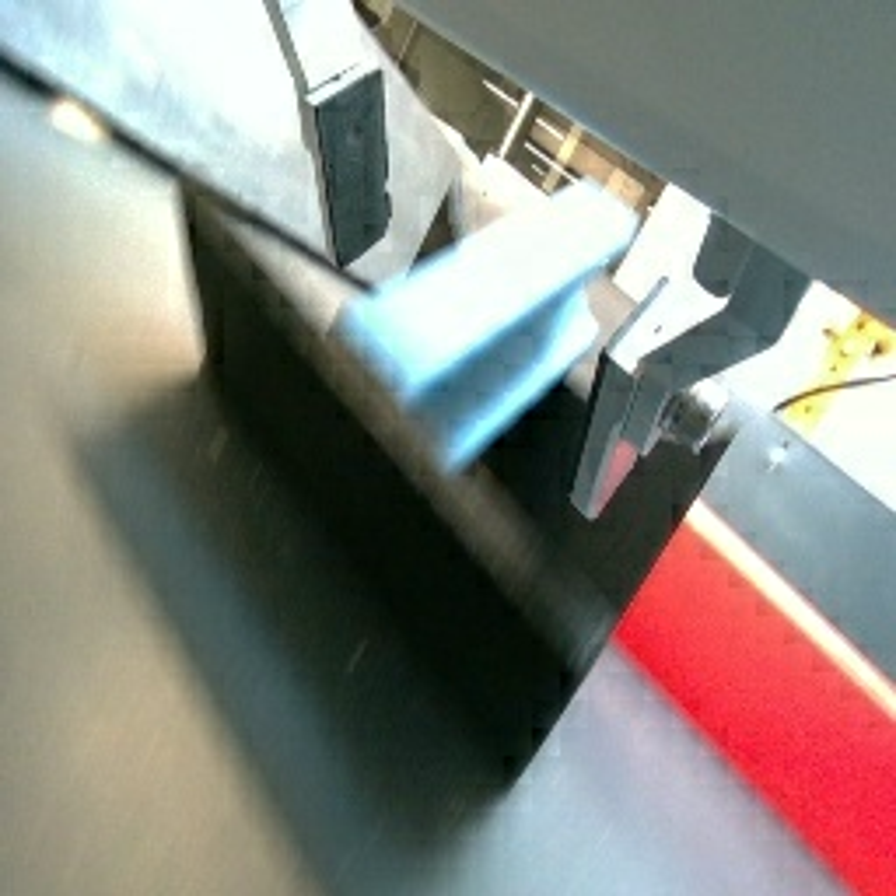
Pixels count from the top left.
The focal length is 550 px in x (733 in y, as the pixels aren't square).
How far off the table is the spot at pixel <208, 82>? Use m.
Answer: Its height is 0.042 m.
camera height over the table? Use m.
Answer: It's 0.061 m up.
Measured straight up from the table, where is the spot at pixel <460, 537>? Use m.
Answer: Its height is 0.032 m.
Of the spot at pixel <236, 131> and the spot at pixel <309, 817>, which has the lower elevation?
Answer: The spot at pixel <309, 817> is lower.
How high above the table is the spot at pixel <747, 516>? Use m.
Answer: It's 0.063 m up.
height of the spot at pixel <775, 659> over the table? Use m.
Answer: It's 0.035 m up.
